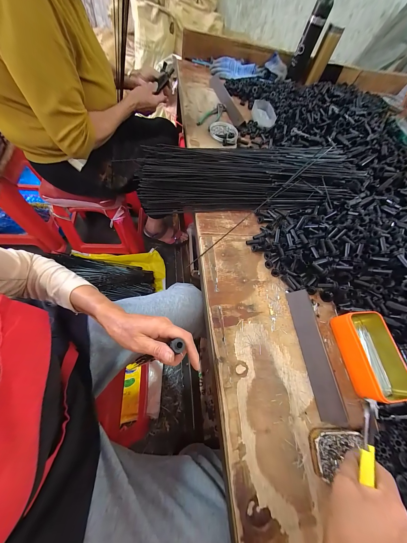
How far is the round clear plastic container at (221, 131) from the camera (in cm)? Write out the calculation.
Endpoints: (209, 132), (238, 132)
Real size ≈ 9.3 cm
Size in the image = 238 - 209 = 29 px
Focal length ≈ 190 px
Distance from the camera = focal length × real size / size in the image = 190 × 9.3 / 29 = 60.9 cm
